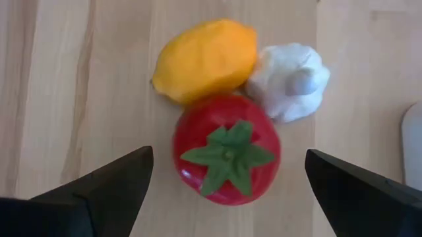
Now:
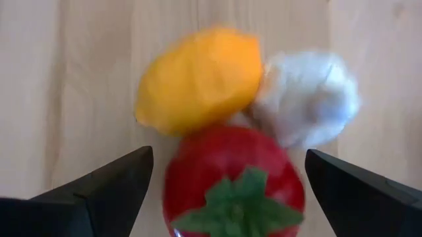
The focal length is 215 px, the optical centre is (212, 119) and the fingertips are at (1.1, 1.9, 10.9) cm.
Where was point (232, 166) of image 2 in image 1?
[228, 121]
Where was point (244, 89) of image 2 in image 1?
[241, 69]
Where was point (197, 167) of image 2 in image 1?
[201, 120]
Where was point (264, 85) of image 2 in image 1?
[257, 67]
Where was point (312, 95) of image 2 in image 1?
[291, 74]
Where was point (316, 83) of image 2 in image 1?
[296, 66]
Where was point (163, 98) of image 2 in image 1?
[177, 70]
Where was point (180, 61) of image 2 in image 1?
[193, 41]
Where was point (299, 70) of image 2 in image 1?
[284, 55]
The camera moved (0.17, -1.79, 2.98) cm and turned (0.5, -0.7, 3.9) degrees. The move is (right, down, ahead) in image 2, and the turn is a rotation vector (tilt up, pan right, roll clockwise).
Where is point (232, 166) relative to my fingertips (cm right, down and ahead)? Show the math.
Match in image 1: (228, 121)
Lens distortion: small
With the camera's turn undone = (228, 121) rotated by (-0.5, 0.7, -3.9) degrees = (231, 122)
Parallax in y = 122 − 166 = -44 px
Pixels from centre = 122 − 119 = 3 px
Depth = (focal length × move down − pixels from centre × move ahead) ÷ parallax = (215 × (-1.79) − 3 × 2.98) ÷ (-44) = (-384.85 − 8.94) ÷ (-44) = -393.79 ÷ (-44) = 8.9 cm
Right of the camera = (x − centre x) × depth ÷ focal length = (232 − 212) × 8.9 ÷ 215 = 0.8 cm
Down from the camera = (y − centre y) × depth ÷ focal length = (166 − 119) × 8.9 ÷ 215 = 1.9 cm
From the fingertips = (right, down, depth) − fingertips = (0.8, 1.9, 8.9) − (1.1, 1.9, 10.9) = (-0.3, 0.0, -2.0) cm
Is that point where the fingertips would close? yes
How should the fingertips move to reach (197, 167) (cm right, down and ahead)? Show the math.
Match in image 1: (201, 120)
Lens distortion: small
With the camera's turn undone = (201, 120) rotated by (-0.5, 0.7, -3.9) degrees = (204, 123)
Parallax in y = 123 − 167 = -44 px
Pixels from centre = 123 − 119 = 4 px
Depth = (focal length × move down − pixels from centre × move ahead) ÷ parallax = (215 × (-1.79) − 4 × 2.98) ÷ (-44) = (-384.85 − 11.92) ÷ (-44) = -396.77 ÷ (-44) = 9.0 cm
Right of the camera = (x − centre x) × depth ÷ focal length = (197 − 212) × 9.0 ÷ 215 = -0.6 cm
Down from the camera = (y − centre y) × depth ÷ focal length = (167 − 119) × 9.0 ÷ 215 = 2.0 cm
From the fingertips = (right, down, depth) − fingertips = (-0.6, 2.0, 9.0) − (1.1, 1.9, 10.9) = (-1.7, 0.1, -1.9) cm
Is that point where the fingertips would close? yes
